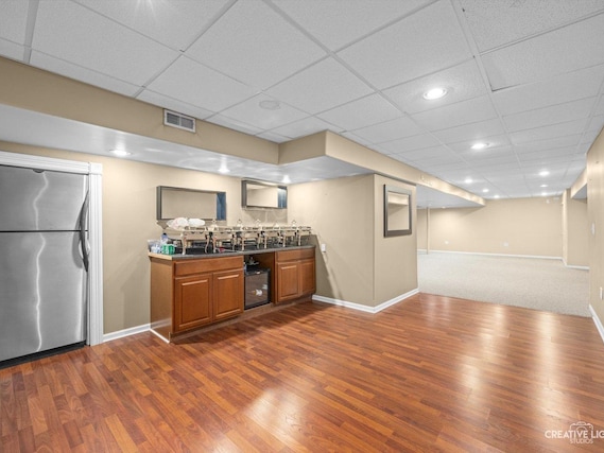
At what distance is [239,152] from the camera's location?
11.0ft

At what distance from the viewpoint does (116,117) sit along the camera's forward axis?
2.33m

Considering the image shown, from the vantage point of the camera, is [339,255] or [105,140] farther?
[339,255]

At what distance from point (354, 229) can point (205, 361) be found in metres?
2.93

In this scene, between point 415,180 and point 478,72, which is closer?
point 478,72

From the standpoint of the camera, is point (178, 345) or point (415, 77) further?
point (178, 345)

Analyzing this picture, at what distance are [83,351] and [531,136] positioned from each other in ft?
19.2

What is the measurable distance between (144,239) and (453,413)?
3.65 metres

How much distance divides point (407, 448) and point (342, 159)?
2.87 metres

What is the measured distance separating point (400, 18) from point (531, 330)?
13.2ft

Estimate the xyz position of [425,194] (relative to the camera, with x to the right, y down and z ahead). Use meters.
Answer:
(3.29, -0.85, 7.71)

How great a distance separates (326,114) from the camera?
2852mm

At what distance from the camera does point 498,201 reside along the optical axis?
11769mm

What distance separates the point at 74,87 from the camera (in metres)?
2.09

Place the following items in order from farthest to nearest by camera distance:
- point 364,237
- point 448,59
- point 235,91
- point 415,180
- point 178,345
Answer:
point 415,180 > point 364,237 > point 178,345 > point 235,91 > point 448,59

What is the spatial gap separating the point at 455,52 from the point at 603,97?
1.76 meters

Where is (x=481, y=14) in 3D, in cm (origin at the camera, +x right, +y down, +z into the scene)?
(95, -113, 154)

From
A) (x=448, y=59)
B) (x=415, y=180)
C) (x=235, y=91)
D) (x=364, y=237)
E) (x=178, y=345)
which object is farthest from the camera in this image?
(x=415, y=180)

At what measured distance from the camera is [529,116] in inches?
118

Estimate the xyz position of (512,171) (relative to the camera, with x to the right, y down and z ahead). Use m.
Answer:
(4.32, -1.14, 6.00)

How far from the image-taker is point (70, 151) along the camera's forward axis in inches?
116

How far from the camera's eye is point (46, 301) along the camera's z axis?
2.74 meters

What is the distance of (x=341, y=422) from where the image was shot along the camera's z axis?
6.22 feet
